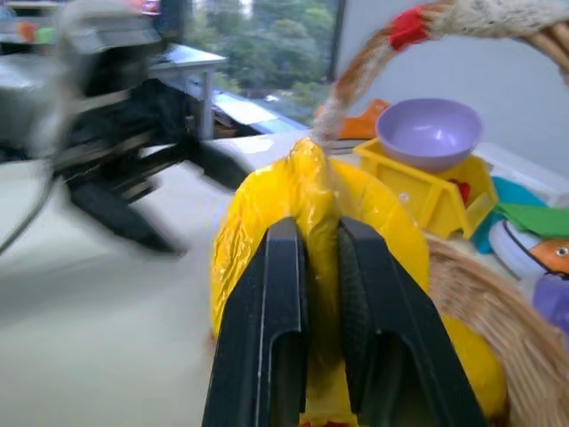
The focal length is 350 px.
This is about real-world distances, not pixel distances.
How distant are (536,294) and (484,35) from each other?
10.39 inches

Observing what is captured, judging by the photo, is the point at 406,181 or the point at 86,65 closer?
the point at 86,65

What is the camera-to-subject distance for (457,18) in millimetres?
136

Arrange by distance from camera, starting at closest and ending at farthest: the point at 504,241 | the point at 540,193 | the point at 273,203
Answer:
the point at 273,203 < the point at 504,241 < the point at 540,193

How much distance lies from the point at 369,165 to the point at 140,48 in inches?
13.18

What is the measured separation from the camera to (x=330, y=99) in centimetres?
19.2

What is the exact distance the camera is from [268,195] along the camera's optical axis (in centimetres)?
11.3

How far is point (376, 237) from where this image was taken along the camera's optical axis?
77 mm

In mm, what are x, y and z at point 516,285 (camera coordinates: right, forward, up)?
(245, 359, -75)

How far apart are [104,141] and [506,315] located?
10.50 inches

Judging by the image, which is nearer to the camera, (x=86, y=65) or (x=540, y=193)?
(x=86, y=65)

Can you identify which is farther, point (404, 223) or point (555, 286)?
point (555, 286)

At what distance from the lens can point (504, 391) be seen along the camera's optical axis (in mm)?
218

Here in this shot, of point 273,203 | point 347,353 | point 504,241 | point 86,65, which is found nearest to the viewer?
point 347,353

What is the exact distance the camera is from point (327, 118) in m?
0.196

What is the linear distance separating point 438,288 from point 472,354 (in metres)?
0.052

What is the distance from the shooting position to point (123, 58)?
7.18 inches

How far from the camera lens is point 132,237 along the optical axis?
18.5cm

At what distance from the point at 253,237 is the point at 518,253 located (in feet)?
1.239

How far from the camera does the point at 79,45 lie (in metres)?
0.170

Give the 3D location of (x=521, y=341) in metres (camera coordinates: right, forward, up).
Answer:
(0.146, 0.209, -0.077)

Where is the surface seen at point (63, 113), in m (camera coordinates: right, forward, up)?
(-0.116, 0.186, 0.053)

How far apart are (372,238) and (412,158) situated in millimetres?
381
